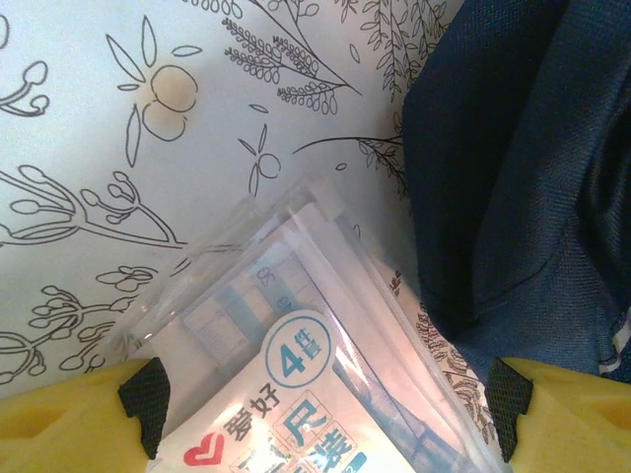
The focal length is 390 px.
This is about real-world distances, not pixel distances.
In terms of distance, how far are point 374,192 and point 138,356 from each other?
8.2cm

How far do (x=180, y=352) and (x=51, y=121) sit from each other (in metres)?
0.060

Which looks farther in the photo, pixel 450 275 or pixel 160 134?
pixel 450 275

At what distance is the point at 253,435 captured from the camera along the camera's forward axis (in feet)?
0.366

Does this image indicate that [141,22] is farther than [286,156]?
No

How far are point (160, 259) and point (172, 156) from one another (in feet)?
0.081

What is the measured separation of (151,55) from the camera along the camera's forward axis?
0.086 meters

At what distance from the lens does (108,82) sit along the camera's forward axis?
8.2cm

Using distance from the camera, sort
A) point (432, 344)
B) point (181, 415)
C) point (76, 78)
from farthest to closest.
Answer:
point (432, 344)
point (181, 415)
point (76, 78)

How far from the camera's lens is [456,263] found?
0.111 metres

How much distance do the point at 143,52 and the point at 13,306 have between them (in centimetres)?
6.1

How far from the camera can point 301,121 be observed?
107 millimetres

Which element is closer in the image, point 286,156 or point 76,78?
point 76,78

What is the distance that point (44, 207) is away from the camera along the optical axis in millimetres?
79

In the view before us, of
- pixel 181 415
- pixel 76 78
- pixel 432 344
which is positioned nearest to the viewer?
pixel 76 78

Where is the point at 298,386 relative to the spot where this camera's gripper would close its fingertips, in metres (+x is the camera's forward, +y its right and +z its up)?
(0.024, -0.008, -0.012)

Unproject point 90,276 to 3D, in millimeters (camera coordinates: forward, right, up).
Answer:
(85, -51, -9)

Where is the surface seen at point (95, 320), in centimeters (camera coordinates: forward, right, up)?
(8.6, -5.1, -1.9)

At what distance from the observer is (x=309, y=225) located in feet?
0.370

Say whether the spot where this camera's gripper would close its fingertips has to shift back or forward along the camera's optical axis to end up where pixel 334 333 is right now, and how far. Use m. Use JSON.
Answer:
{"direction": "forward", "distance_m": 0.029}

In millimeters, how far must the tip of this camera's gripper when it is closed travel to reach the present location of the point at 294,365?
24

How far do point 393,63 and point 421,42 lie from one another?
15mm

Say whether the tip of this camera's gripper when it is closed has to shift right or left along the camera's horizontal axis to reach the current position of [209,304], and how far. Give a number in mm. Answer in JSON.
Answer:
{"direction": "left", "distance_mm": 30}

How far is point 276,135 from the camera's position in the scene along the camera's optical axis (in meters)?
0.104

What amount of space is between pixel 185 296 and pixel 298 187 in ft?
0.138

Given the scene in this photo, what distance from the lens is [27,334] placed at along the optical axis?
80 millimetres

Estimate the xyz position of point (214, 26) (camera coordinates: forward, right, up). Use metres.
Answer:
(0.092, -0.025, 0.051)
